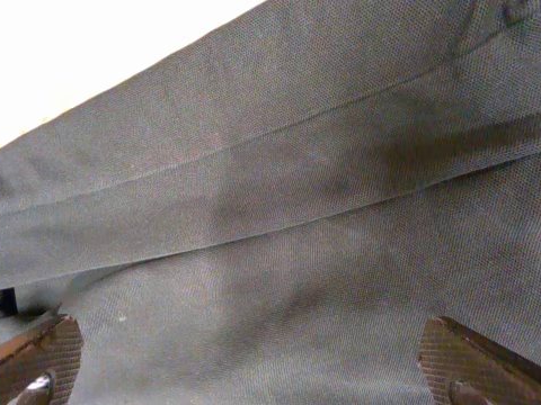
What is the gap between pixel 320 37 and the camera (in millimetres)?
138

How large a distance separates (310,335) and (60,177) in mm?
158

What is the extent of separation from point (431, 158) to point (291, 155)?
0.05m

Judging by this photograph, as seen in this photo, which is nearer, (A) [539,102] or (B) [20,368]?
(B) [20,368]

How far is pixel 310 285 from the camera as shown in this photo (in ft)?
0.55

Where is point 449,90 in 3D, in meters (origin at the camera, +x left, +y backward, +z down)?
(-0.062, -0.130, -0.039)

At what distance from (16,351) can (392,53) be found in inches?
5.51

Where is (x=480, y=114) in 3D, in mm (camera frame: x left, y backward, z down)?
(-73, -130, -31)

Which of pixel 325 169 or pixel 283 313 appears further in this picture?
pixel 283 313

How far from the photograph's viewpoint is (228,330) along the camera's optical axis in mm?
190

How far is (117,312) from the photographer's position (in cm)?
20.1

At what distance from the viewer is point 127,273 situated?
19.9 cm

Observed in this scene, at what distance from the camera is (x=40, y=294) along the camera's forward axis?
8.79 inches

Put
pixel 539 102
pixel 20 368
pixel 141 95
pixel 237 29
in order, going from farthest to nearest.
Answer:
pixel 141 95, pixel 237 29, pixel 539 102, pixel 20 368

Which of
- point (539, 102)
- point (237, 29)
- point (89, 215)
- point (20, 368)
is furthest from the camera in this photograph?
point (89, 215)

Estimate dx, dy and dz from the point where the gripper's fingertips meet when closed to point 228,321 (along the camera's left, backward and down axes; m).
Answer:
(0.017, -0.094, 0.027)

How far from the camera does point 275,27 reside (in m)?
0.14

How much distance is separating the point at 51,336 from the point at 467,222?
5.54 inches

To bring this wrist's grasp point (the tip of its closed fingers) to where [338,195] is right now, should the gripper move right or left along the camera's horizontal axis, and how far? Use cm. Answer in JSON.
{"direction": "right", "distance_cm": 3.3}

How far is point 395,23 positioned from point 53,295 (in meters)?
0.23

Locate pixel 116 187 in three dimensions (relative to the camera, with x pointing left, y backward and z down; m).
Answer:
(0.081, -0.187, -0.008)

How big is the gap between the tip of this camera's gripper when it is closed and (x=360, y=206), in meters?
0.08

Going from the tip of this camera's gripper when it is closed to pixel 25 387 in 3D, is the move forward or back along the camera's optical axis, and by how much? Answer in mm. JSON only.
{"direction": "back", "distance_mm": 23}

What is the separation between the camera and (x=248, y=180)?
163 millimetres

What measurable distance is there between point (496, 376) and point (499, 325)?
95 mm

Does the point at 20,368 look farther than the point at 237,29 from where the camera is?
No

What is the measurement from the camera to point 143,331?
201 millimetres
